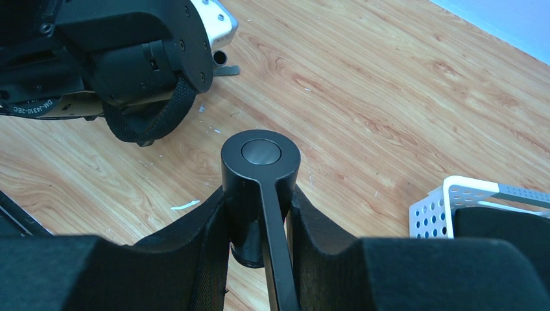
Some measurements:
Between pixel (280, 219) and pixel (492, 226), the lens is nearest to pixel (280, 219).
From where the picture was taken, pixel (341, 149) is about 39.0 cm away.
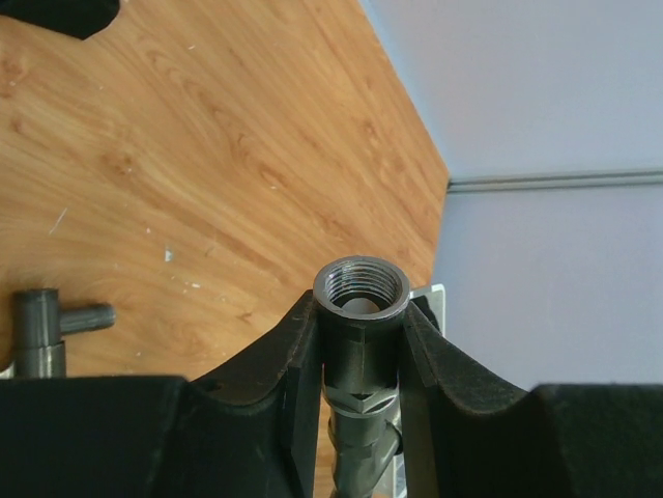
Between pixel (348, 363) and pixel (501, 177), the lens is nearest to pixel (348, 363).
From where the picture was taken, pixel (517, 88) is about 77.0 cm away.
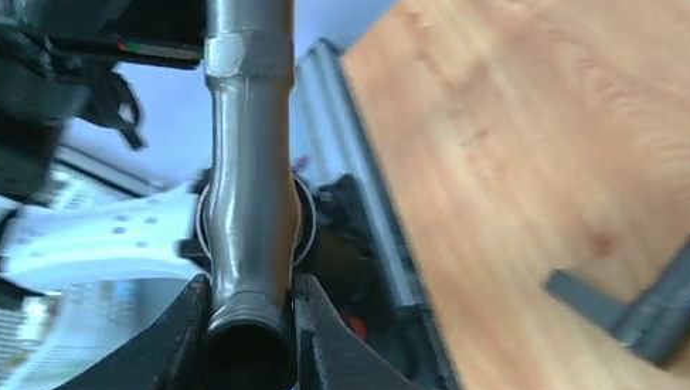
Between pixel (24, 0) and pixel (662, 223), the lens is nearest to pixel (24, 0).
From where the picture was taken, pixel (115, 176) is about 73.1 cm away.
